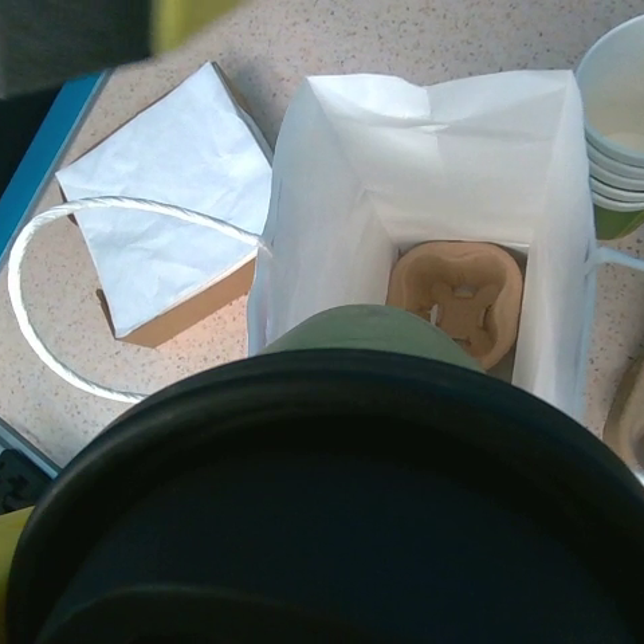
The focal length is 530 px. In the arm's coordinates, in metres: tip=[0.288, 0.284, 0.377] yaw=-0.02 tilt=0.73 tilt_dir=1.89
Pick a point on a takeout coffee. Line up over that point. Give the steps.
Takeout coffee: pixel (362, 525)
Going straight down, the gripper lands at: (338, 522)
Error right in the image ≈ 0.014 m
Error up in the image ≈ 0.005 m
Image right, in the arm's axes = (cos(yaw), sin(yaw)) = (cos(-0.02), sin(-0.02)) = (1.000, -0.020)
Image up, in the arm's axes = (-sin(yaw), cos(yaw)) = (0.020, 1.000)
Move = error right · image right + error up · image up = 0.014 · (1.000, -0.020) + 0.005 · (0.020, 1.000) = (0.014, 0.005) m
Goal = tip + move = (0.288, 0.284) + (0.014, 0.005) = (0.302, 0.289) m
Length of the move = √(0.014² + 0.005²) = 0.015 m
Lined up before the move (within 0.02 m)? 0.015 < 0.02, so yes
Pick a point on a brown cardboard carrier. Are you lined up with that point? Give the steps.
Brown cardboard carrier: pixel (456, 299)
Going straight down, the gripper lands at: (338, 522)
Error right in the image ≈ 0.004 m
Error up in the image ≈ 0.133 m
Image right, in the arm's axes = (cos(yaw), sin(yaw)) = (cos(-0.02), sin(-0.02)) = (1.000, -0.020)
Image up, in the arm's axes = (-sin(yaw), cos(yaw)) = (0.020, 1.000)
Move = error right · image right + error up · image up = 0.004 · (1.000, -0.020) + 0.133 · (0.020, 1.000) = (0.007, 0.133) m
Goal = tip + move = (0.288, 0.284) + (0.007, 0.133) = (0.295, 0.417) m
Length of the move = √(0.007² + 0.133²) = 0.133 m
Lined up (within 0.02 m)? 0.133 ≥ 0.02, so no
